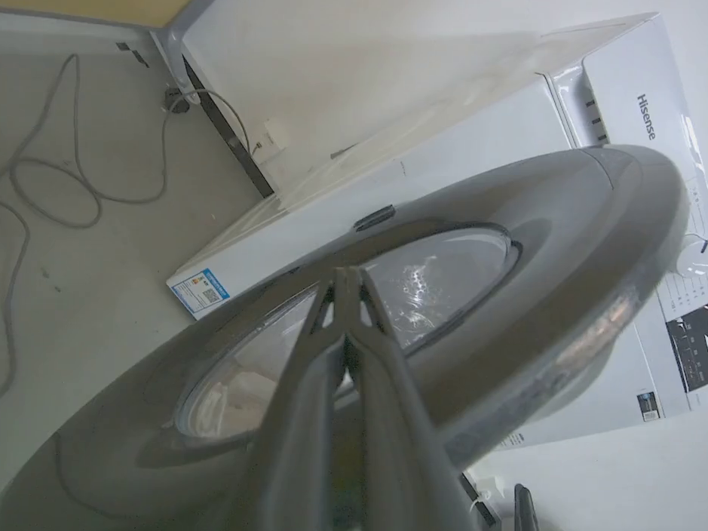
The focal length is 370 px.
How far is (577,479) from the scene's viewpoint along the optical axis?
4.222ft

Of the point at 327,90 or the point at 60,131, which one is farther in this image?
the point at 327,90

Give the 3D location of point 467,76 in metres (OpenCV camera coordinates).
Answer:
(0.268, -0.446, 0.849)

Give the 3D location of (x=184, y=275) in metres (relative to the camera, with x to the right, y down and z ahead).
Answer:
(-0.320, 0.020, 0.691)

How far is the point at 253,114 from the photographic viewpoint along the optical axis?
1.045 m

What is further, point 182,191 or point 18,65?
point 182,191

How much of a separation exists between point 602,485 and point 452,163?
1.409m

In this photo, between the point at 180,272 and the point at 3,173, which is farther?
the point at 180,272

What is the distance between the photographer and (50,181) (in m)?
0.593

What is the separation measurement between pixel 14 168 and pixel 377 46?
77.8 cm

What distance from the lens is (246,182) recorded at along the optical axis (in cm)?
102.8

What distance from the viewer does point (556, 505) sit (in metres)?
1.379

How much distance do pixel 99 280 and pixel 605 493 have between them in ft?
5.528

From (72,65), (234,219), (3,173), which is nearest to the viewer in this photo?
(3,173)

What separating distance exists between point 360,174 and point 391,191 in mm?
56

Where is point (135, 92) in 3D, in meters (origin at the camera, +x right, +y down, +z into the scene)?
(-0.491, -0.388, 0.801)

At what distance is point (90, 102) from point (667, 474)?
6.287ft

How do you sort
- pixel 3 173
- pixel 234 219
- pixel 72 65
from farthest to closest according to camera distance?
pixel 234 219 > pixel 72 65 > pixel 3 173

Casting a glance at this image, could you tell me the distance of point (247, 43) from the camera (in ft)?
3.143

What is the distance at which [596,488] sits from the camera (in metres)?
1.283

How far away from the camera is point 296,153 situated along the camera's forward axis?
3.499 ft

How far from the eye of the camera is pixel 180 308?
2.366 feet

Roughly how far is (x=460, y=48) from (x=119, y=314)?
0.899 m
